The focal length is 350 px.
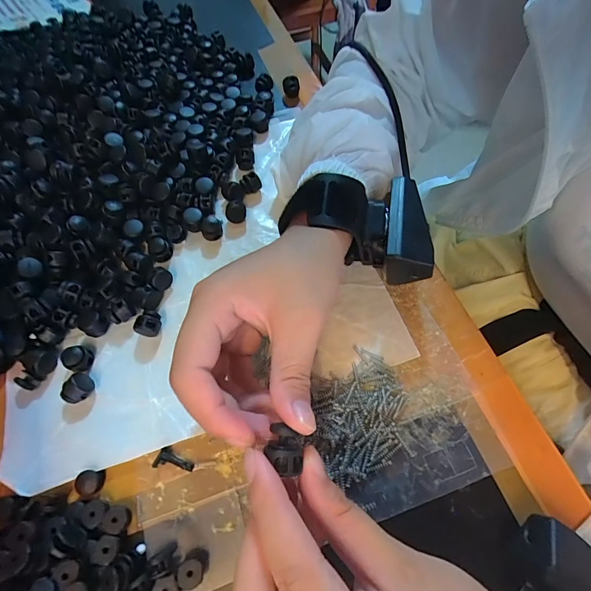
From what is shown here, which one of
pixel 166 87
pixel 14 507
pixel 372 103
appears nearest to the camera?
pixel 14 507

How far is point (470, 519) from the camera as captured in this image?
0.197 metres

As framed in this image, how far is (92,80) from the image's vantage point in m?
0.352

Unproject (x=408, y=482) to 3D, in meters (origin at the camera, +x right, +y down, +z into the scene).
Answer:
(0.067, 0.111, 0.206)

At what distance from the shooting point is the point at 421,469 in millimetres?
209

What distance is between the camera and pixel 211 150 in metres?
0.315

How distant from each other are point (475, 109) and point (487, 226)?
0.097 meters

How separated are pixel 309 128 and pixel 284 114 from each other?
12.7 centimetres

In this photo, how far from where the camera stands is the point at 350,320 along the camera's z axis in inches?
9.86

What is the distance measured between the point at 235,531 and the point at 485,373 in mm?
185

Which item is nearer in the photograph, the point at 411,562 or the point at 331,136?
the point at 411,562

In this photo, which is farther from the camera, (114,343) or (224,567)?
(114,343)

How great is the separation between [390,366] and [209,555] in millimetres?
154

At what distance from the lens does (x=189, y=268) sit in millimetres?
272

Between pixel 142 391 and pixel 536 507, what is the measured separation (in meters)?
0.249

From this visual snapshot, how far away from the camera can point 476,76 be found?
0.241m

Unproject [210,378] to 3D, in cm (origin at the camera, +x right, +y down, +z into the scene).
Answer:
(-3.7, 3.7, 15.3)

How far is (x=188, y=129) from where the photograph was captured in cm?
32.3

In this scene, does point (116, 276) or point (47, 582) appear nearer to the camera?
point (47, 582)

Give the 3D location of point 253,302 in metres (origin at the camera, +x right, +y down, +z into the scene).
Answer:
(-0.021, 0.003, 0.170)

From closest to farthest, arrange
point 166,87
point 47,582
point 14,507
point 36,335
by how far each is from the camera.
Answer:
point 47,582
point 14,507
point 36,335
point 166,87

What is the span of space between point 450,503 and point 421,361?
0.274ft

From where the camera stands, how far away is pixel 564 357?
323 millimetres
